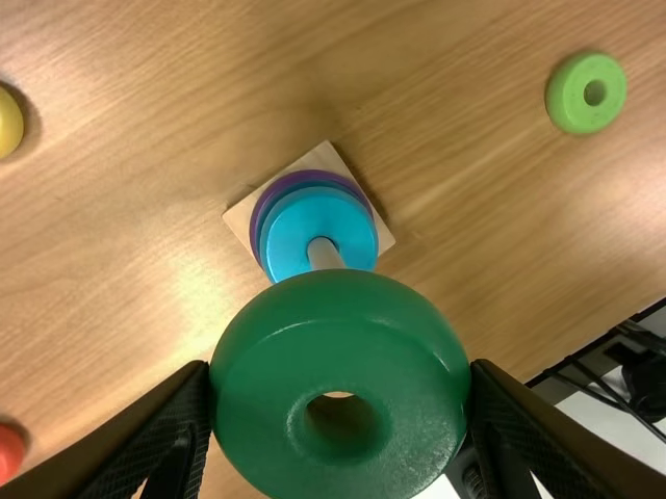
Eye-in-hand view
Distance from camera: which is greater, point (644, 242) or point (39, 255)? point (644, 242)
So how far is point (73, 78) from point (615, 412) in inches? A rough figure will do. 20
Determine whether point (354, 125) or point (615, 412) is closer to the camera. point (354, 125)
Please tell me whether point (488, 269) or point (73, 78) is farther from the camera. point (488, 269)
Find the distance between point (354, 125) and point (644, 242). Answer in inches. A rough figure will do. 10
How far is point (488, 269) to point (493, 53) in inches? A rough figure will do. 6
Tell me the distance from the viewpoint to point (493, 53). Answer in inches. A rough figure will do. 11
